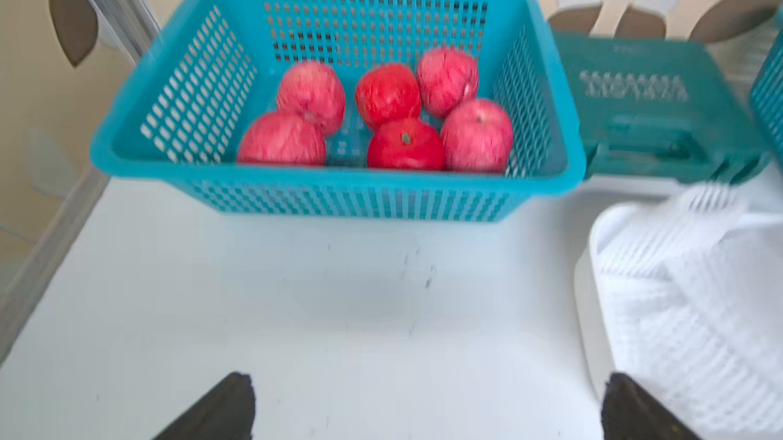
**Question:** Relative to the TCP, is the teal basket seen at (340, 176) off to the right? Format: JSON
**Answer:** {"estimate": false}

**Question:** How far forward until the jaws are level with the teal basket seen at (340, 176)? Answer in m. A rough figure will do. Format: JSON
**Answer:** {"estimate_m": 0.16}

